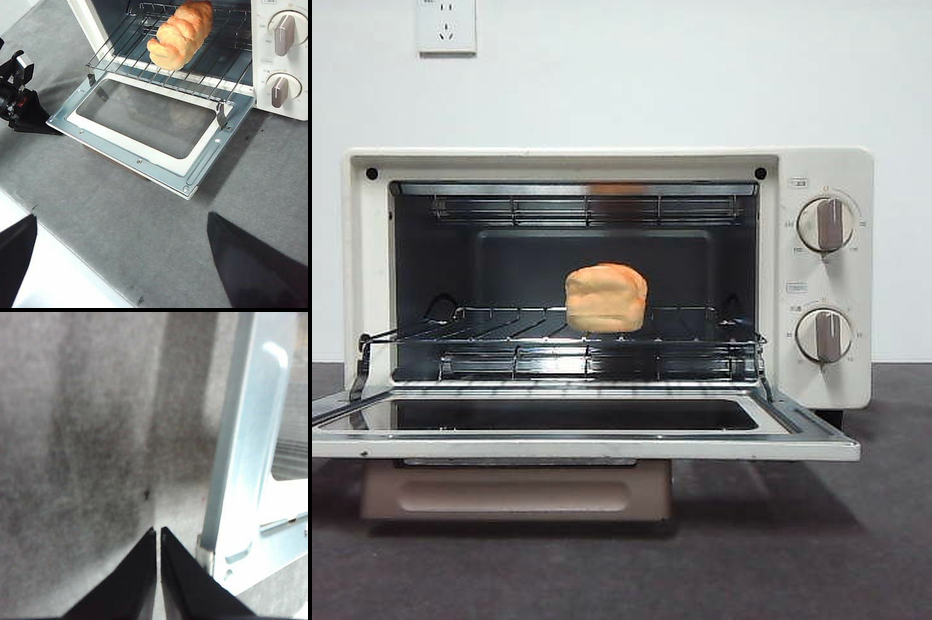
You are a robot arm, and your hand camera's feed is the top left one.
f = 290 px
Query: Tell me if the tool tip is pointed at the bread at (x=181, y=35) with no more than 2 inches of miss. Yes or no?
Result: No
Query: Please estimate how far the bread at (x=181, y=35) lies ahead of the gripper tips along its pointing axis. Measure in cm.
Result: It's 29.7 centimetres.
